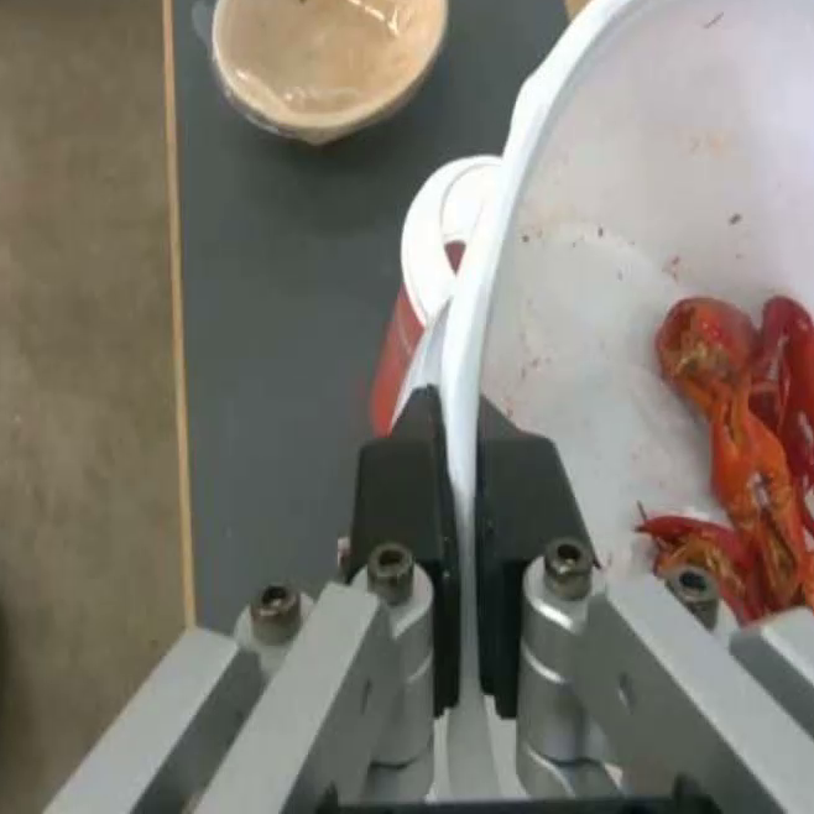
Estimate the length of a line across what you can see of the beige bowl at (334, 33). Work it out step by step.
Actual span ≈ 18.3 cm
Edges: (213, 33), (444, 33)
Apparent span = 444 - 213 = 231 px
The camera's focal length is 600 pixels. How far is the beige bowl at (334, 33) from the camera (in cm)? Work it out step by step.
Depth = focal length * actual span / apparent span = 600 * 18.3 / 231 = 47.5 cm
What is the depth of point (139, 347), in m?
1.23
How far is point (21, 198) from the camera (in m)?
1.25
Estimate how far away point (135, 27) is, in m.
1.45
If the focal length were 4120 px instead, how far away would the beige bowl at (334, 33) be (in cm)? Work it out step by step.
Depth = focal length * actual span / apparent span = 4120 * 18.3 / 231 = 326.4 cm
